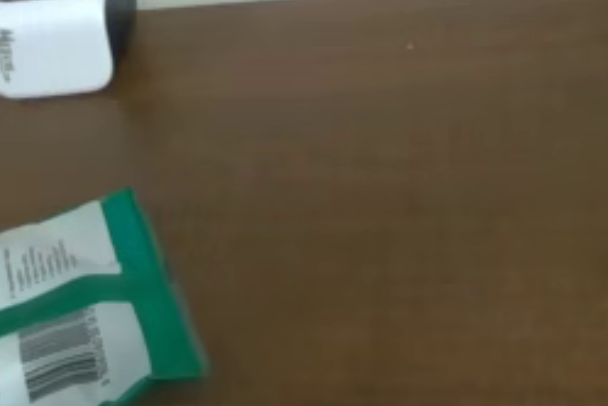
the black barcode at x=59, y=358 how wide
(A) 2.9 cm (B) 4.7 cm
(A) 2.9 cm
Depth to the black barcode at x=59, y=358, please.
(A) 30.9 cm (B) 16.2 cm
(A) 30.9 cm
